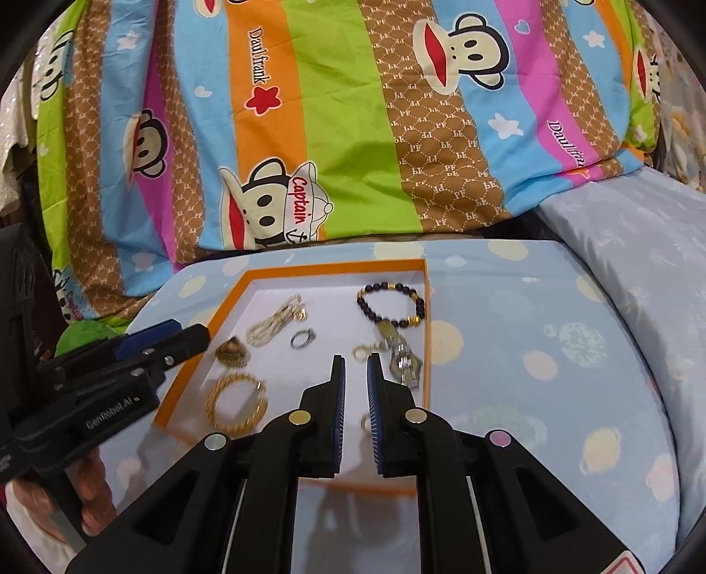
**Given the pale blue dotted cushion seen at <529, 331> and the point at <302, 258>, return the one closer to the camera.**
pale blue dotted cushion seen at <529, 331>

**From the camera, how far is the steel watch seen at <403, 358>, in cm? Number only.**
20.0

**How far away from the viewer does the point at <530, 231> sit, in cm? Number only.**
34.7

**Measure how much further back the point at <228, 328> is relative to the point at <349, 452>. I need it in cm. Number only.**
11.0

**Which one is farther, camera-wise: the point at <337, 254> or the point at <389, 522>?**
point at <337, 254>

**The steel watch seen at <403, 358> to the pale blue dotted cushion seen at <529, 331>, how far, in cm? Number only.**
11.5

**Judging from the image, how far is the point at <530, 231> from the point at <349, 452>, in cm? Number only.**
38.7

